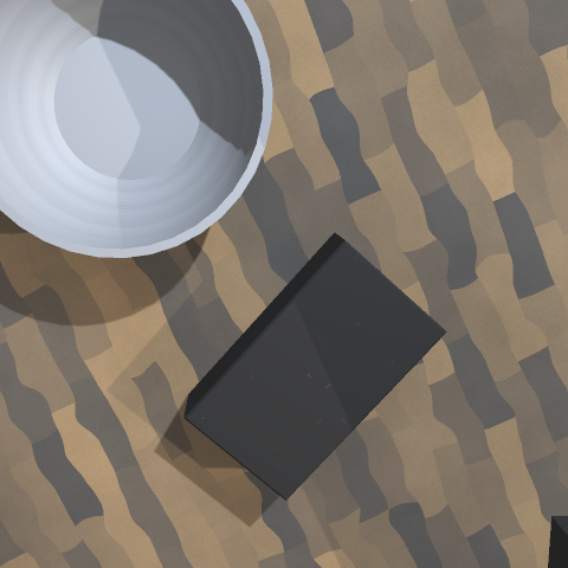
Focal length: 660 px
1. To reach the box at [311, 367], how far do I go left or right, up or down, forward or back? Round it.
0.02m to the right, 0.00m up, 0.11m forward
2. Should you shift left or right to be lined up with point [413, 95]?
right
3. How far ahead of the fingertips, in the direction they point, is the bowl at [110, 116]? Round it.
0.13m
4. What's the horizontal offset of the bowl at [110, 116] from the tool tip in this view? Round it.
0.06m to the left
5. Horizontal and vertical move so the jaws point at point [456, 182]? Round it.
0.07m to the right, 0.07m up
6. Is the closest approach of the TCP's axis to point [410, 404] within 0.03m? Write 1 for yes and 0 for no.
0
